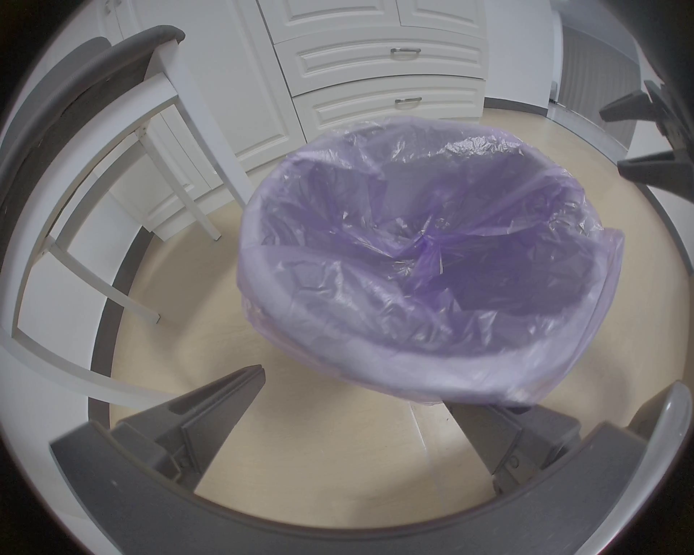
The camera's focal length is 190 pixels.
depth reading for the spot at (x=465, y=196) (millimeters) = 161
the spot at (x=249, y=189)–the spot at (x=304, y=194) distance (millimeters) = 141
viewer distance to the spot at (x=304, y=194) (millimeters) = 139
